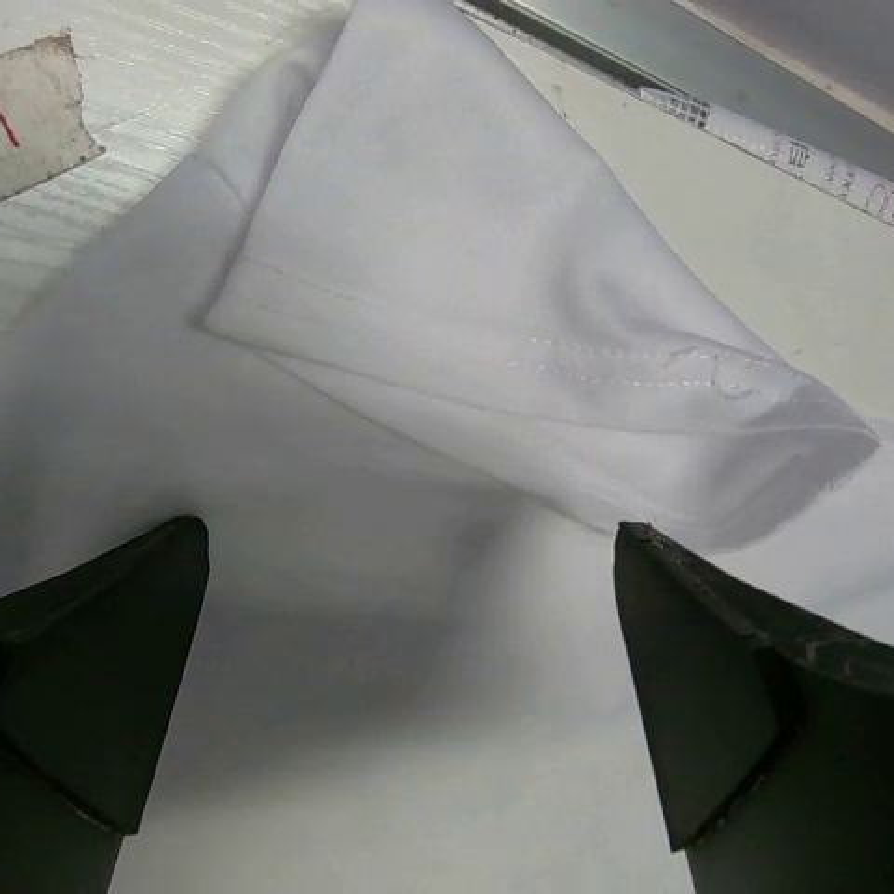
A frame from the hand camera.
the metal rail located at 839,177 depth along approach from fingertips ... 10.9cm
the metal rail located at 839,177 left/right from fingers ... Right by 11.9cm
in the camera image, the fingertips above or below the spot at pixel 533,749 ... Above
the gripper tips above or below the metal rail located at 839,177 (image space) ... Below
